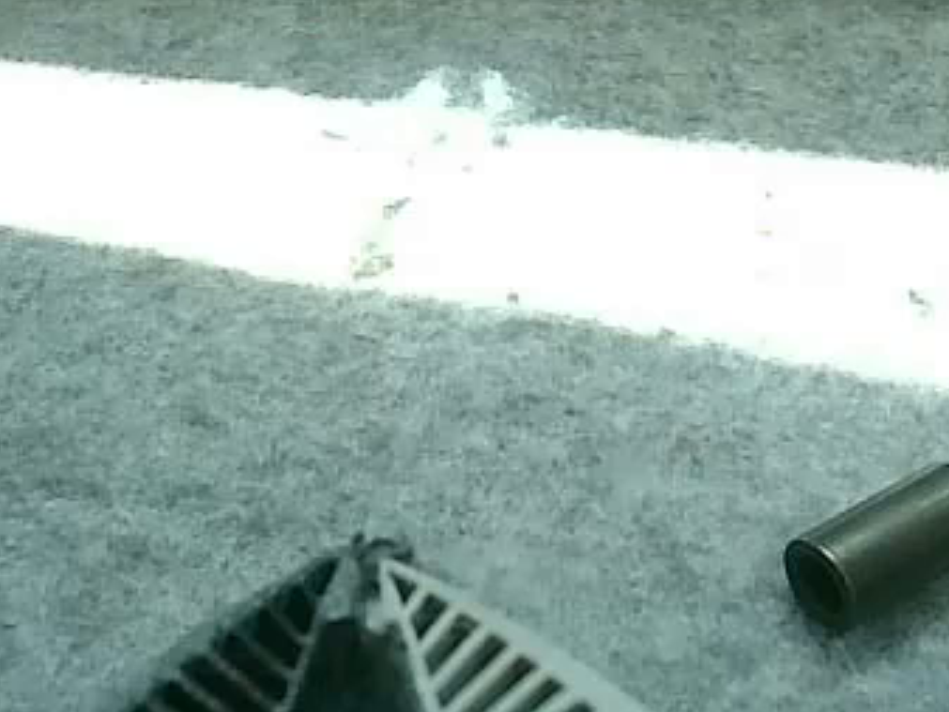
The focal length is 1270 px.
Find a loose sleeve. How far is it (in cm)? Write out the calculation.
Position in the image: (891, 550)
Edge pixels: (865, 499), (917, 592)
Size in pixels = √((917 - 865)² + (592 - 499)²) = 107 px
Actual size ≈ 1.8 cm
Depth = focal length × actual size / size in pixels = 1270 × 1.8 / 107 = 21.4 cm
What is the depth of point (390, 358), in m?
0.267
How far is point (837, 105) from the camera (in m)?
0.318
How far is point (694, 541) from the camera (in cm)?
23.8
